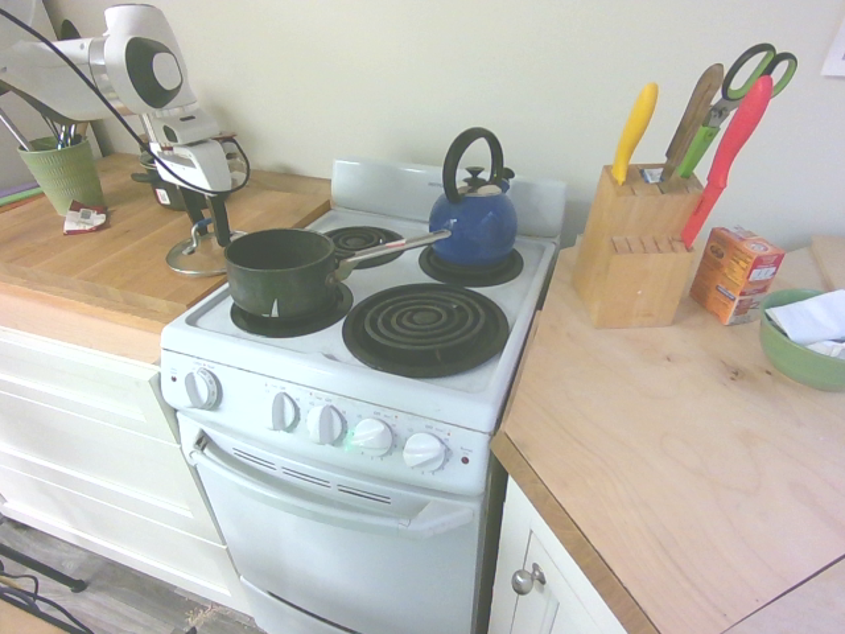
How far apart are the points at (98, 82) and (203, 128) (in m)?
0.138
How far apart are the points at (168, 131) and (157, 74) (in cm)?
9.3
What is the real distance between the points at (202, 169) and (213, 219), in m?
0.102
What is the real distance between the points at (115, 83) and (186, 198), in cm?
25.6
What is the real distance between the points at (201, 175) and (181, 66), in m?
0.157
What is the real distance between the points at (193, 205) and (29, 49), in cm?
31.2
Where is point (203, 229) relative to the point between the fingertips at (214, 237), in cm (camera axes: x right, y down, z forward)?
-2.8, -1.8, 2.2
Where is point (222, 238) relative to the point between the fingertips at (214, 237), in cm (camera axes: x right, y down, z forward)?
3.0, 0.9, -4.1
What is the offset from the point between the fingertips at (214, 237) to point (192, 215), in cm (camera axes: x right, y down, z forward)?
-3.9, -3.7, 0.0
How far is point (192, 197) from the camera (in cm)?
88.2
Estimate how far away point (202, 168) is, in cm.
74.6
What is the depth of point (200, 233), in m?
0.911
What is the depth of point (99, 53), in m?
0.627
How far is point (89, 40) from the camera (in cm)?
63.8
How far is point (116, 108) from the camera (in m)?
0.667
